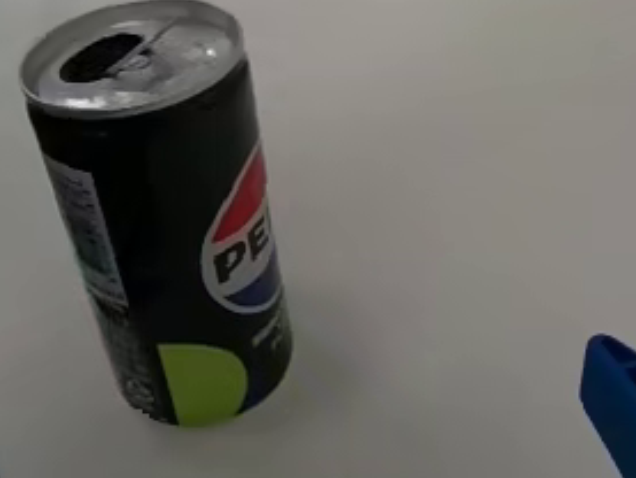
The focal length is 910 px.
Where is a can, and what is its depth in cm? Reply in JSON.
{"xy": [159, 214], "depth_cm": 20.1}
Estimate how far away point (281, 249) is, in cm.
29.6
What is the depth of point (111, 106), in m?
0.189
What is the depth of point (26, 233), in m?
0.322
